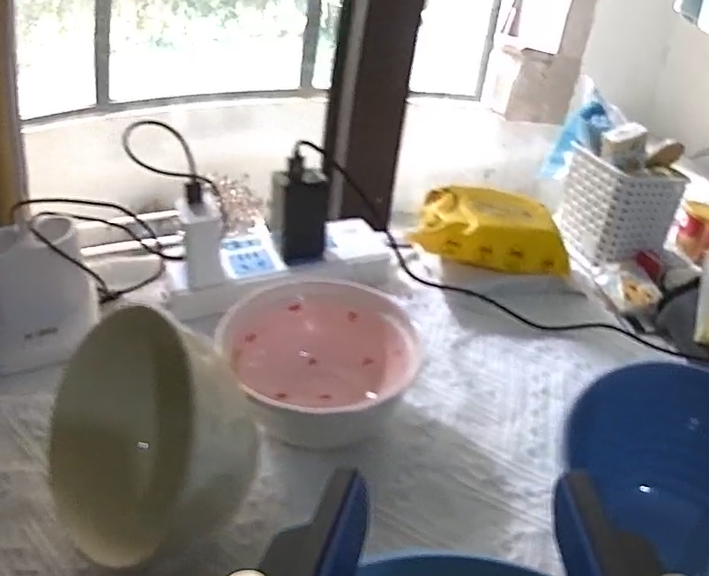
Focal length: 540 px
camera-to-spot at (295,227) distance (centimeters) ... 42
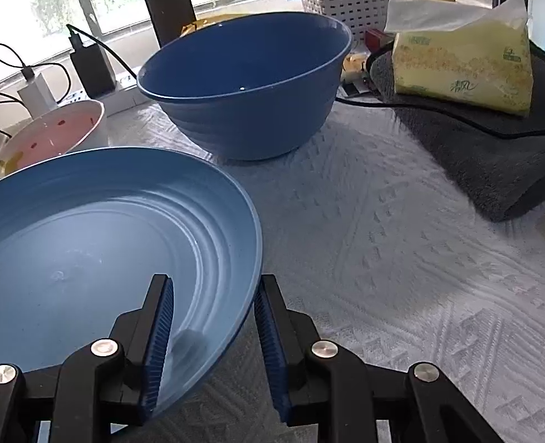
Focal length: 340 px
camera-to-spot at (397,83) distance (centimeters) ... 25
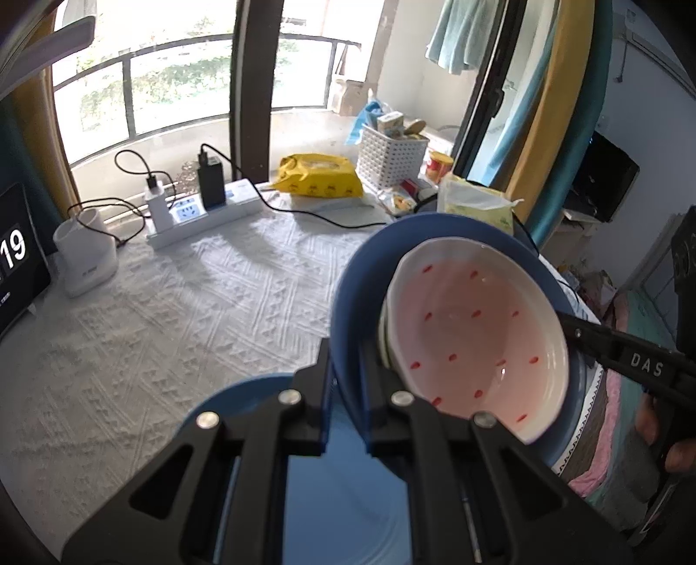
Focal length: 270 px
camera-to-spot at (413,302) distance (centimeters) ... 16
